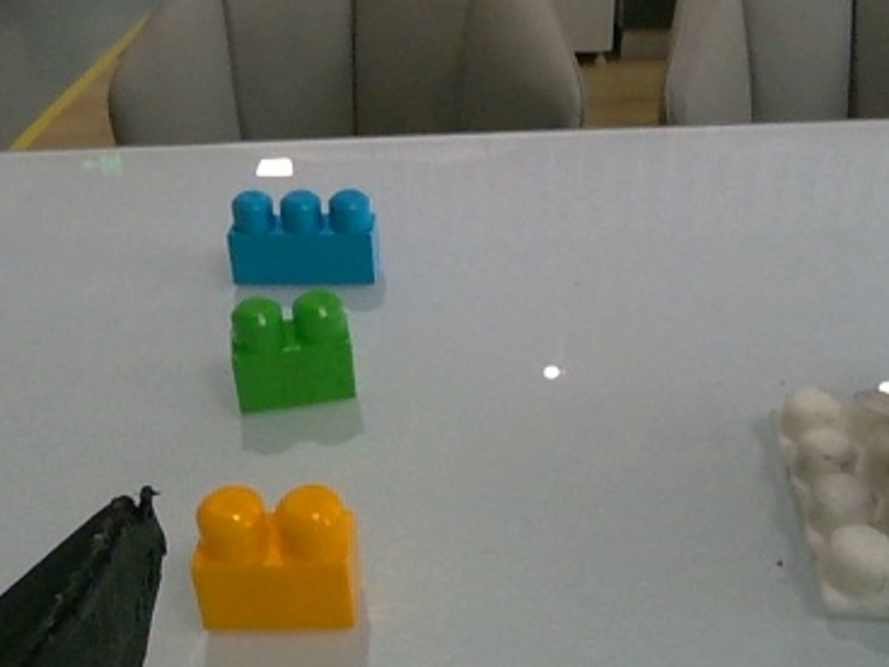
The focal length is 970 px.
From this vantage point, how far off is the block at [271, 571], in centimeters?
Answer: Looks like 37.6 centimeters.
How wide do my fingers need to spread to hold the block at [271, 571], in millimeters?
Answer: roughly 65 millimeters
